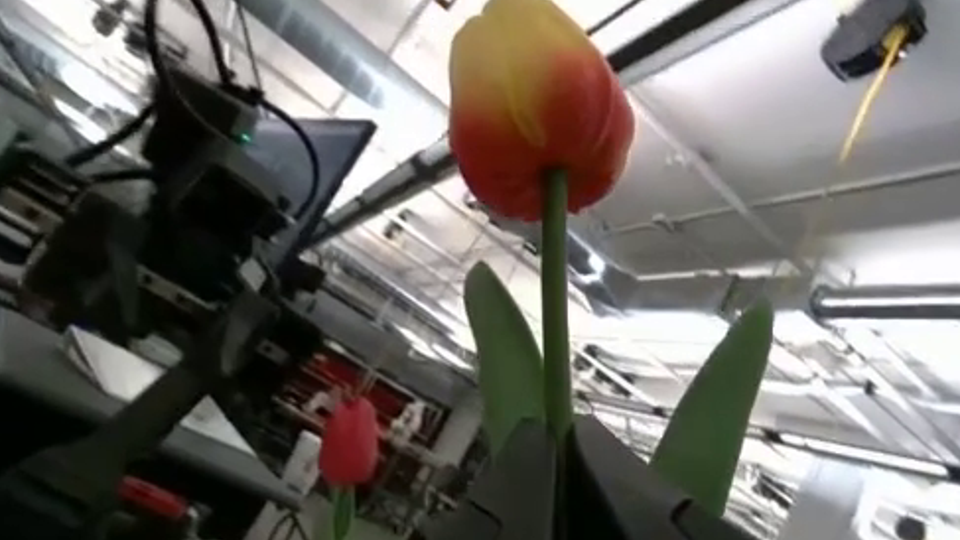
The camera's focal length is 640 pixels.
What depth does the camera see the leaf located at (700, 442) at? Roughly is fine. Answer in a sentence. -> In camera coordinates, the leaf located at (700, 442) has a depth of 5 inches.
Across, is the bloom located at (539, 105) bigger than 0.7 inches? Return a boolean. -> true
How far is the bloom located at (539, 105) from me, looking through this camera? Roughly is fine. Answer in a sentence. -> The camera sees the bloom located at (539, 105) at a depth of 4 inches.
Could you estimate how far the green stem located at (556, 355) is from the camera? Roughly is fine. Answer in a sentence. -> Seen from the camera, the green stem located at (556, 355) lies at a depth of 4 inches.
